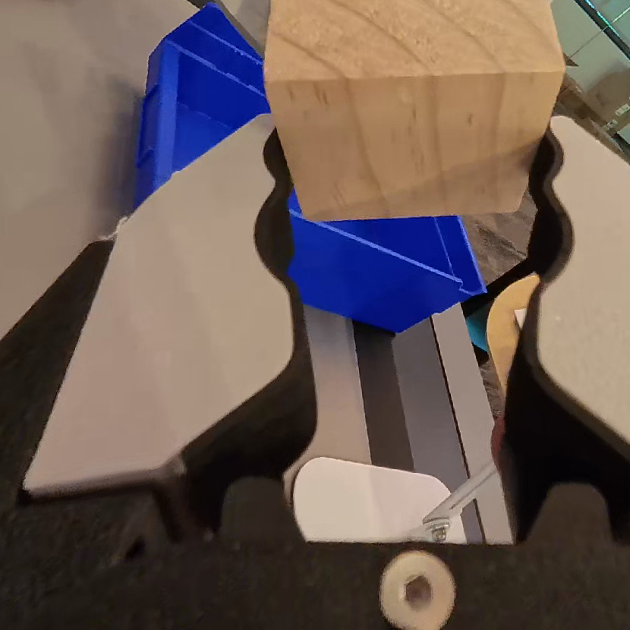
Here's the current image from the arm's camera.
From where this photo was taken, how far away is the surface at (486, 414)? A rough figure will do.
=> 64 cm
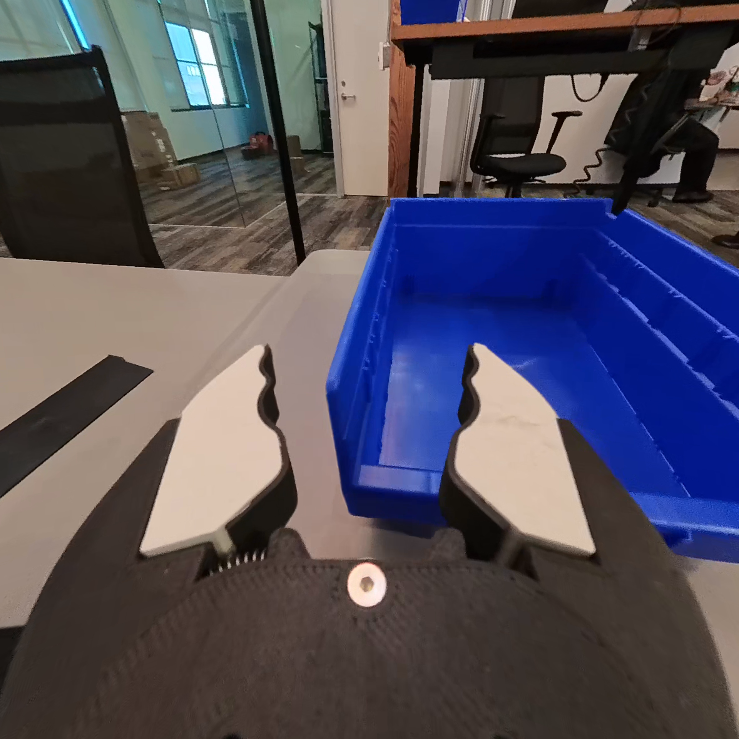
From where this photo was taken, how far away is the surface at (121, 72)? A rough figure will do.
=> 436 cm
